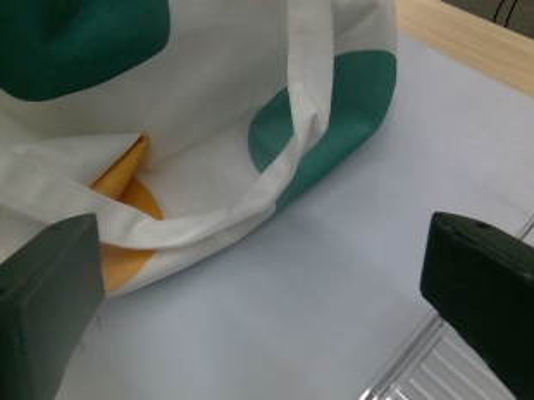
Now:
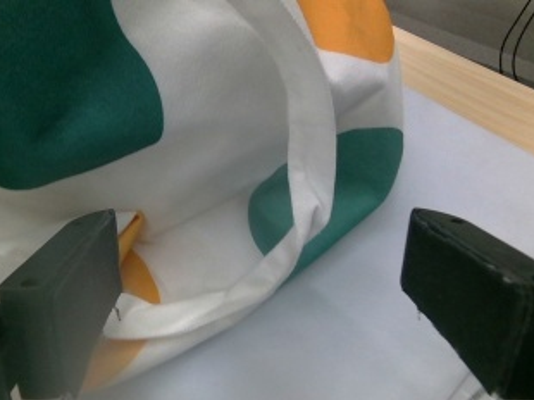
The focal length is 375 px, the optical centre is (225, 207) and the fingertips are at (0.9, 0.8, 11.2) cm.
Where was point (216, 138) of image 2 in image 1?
[219, 50]
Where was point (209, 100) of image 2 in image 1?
[213, 7]
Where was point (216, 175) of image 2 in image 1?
[218, 94]
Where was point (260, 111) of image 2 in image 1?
[262, 22]
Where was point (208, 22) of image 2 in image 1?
out of view
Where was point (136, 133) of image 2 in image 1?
[144, 35]
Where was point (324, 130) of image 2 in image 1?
[322, 37]
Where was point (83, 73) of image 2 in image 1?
out of view
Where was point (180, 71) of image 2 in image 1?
out of view
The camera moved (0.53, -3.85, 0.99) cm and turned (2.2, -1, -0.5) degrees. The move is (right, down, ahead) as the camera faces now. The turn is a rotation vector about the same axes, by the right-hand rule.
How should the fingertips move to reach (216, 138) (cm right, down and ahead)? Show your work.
Same point in image 1: (219, 50)
Lens distortion: small
With the camera's turn undone = (219, 50) rotated by (-2.2, 1, 0.5) degrees = (227, 67)
Shift in y = 67 − 138 = -71 px
Pixels from centre = 67 − 207 = -140 px
Depth = (focal length × move down − pixels from centre × move ahead) ÷ shift = (375 × (-3.85) − (-140) × 0.99) ÷ (-71) = (-1443.75 − (-138.6)) ÷ (-71) = -1305.15 ÷ (-71) = 18.4 cm
Right of the camera = (x − centre x) × depth ÷ focal length = (216 − 225) × 18.4 ÷ 375 = -0.4 cm
Down from the camera = (y − centre y) × depth ÷ focal length = (138 − 207) × 18.4 ÷ 375 = -3.4 cm
From the fingertips = (right, down, depth) − fingertips = (-0.4, -3.4, 18.4) − (0.9, 0.8, 11.2) = (-1.3, -4.2, 7.2) cm
Between the fingers? no
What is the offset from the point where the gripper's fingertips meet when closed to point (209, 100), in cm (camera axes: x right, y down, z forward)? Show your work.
Same point in image 1: (213, 7)
Lens distortion: small
With the camera's turn undone = (213, 7) rotated by (-2.2, 1, 0.5) degrees = (221, 25)
Shift in y = 25 − 100 = -75 px
Pixels from centre = 25 − 207 = -182 px
Depth = (focal length × move down − pixels from centre × move ahead) ÷ shift = (375 × (-3.85) − (-182) × 0.99) ÷ (-75) = (-1443.75 − (-180.18)) ÷ (-75) = -1263.57 ÷ (-75) = 16.8 cm
Right of the camera = (x − centre x) × depth ÷ focal length = (209 − 225) × 16.8 ÷ 375 = -0.7 cm
Down from the camera = (y − centre y) × depth ÷ focal length = (100 − 207) × 16.8 ÷ 375 = -4.8 cm
From the fingertips = (right, down, depth) − fingertips = (-0.7, -4.8, 16.8) − (0.9, 0.8, 11.2) = (-1.6, -5.6, 5.6) cm
Between the fingers? no
